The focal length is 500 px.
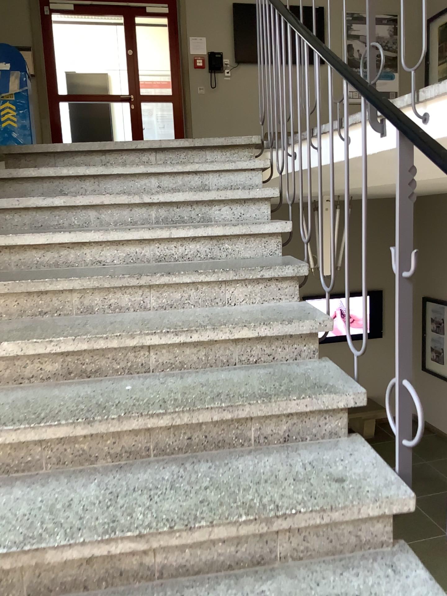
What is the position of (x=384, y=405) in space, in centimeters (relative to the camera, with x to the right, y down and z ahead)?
(45, 31, 137)

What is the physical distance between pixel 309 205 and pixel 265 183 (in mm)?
654

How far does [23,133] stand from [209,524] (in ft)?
14.2

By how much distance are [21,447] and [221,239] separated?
4.08 feet

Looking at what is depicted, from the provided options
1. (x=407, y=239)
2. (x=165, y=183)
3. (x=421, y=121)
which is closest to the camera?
(x=407, y=239)

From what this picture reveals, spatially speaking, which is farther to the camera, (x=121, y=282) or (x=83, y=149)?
(x=83, y=149)

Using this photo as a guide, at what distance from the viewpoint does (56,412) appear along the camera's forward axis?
4.78 ft

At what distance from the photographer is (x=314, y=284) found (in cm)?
199

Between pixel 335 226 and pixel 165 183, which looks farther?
pixel 165 183

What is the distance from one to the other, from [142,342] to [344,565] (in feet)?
2.96

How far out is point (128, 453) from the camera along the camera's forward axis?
1466 millimetres

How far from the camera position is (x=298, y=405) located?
4.85 ft

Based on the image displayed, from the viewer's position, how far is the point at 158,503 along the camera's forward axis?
4.13 ft

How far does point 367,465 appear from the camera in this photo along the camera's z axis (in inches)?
54.6

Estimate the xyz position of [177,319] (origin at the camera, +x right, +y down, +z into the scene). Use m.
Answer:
(-0.16, 0.10, 1.77)

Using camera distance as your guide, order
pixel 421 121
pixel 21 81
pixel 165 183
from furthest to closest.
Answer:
pixel 21 81, pixel 165 183, pixel 421 121

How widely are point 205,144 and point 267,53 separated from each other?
0.61 m

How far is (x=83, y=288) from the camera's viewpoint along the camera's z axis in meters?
2.02

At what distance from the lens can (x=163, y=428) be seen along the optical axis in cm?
145

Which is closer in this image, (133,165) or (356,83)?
(356,83)

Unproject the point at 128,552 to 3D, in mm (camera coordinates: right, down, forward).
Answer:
(-220, 606, 1154)

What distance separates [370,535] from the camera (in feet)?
4.15

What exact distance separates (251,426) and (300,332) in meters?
0.42
